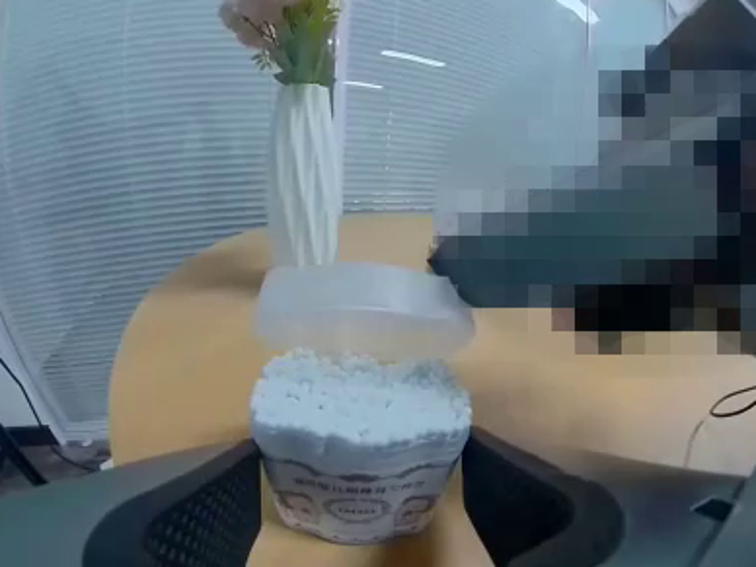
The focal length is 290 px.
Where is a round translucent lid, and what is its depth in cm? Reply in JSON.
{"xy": [361, 314], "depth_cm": 8.3}
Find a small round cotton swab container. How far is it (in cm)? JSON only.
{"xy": [361, 451], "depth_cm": 7.4}
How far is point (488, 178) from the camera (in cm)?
98.0
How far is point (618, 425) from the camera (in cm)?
15.9
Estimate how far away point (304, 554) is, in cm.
9.6
